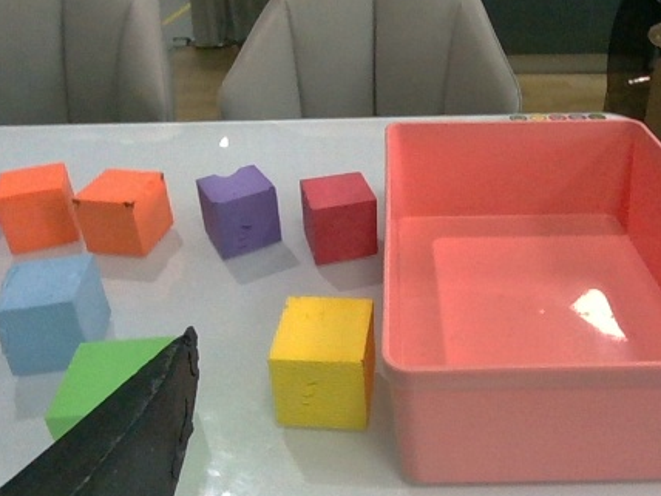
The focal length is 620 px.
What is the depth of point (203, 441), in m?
0.404
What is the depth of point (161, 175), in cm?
60.8
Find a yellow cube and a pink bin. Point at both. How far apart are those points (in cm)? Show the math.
Yellow cube: at (325, 363), depth ≈ 37.4 cm
Pink bin: at (562, 405), depth ≈ 32.6 cm
Offset in the image plane ≈ 13.1 cm
Depth offset = 37.4 − 32.6 = 4.8 cm
Total distance = √(offset in the image plane² + depth offset²) = √(13.1² + 4.8²) = 14.0 cm
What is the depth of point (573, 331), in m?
0.484
